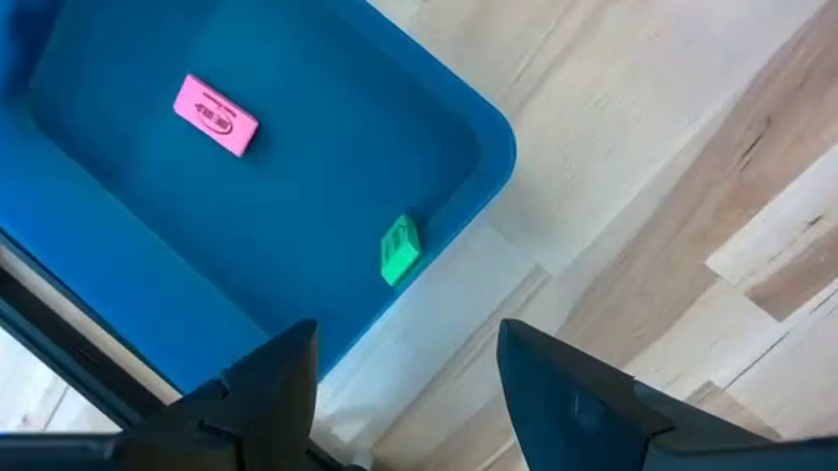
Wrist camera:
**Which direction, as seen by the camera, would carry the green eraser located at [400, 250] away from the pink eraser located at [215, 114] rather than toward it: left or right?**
Right.

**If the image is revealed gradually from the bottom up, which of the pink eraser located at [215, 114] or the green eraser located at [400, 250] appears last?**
The pink eraser.

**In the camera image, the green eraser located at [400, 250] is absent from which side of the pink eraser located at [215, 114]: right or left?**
Left.

